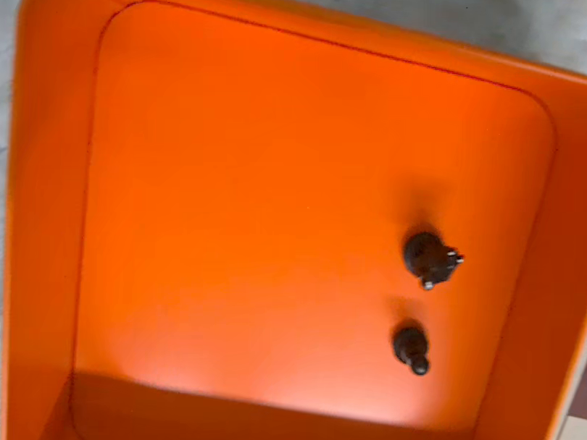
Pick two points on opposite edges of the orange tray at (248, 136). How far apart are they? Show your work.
True size ≈ 18.4 cm
Edge pixels: (7, 239), (568, 373)
Apparent size = sqrt((568 - 7)^2 + (373 - 239)^2) = 577 px
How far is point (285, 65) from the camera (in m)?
0.188
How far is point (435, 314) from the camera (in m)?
0.215
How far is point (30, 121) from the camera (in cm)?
14.2
